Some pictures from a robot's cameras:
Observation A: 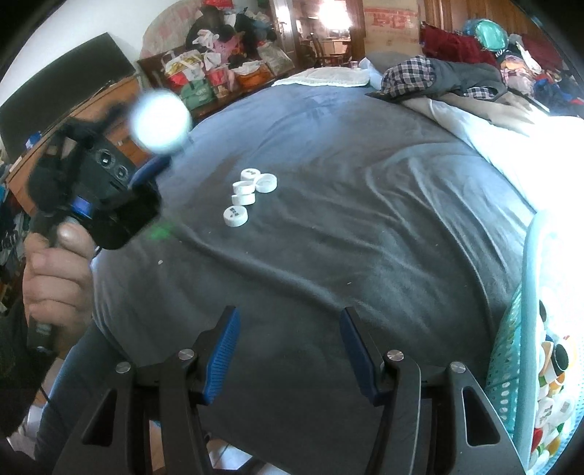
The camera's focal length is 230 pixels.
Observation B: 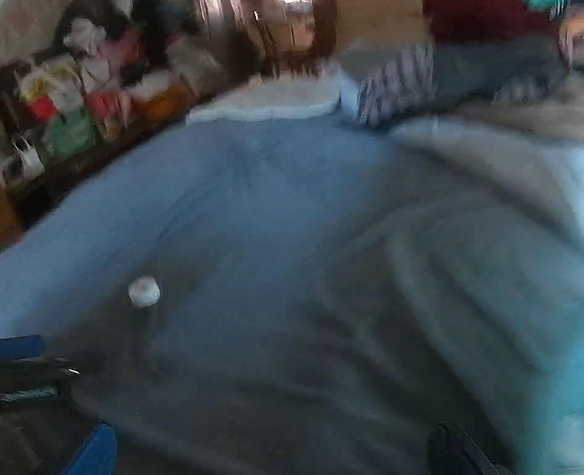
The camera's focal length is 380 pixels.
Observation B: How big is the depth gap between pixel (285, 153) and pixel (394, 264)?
30.0cm.
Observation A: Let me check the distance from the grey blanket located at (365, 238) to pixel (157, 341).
24.4cm.
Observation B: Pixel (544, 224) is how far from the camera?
45.4cm.
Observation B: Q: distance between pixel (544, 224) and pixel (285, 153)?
44.8cm.
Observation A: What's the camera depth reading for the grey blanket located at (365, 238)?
23.4cm.
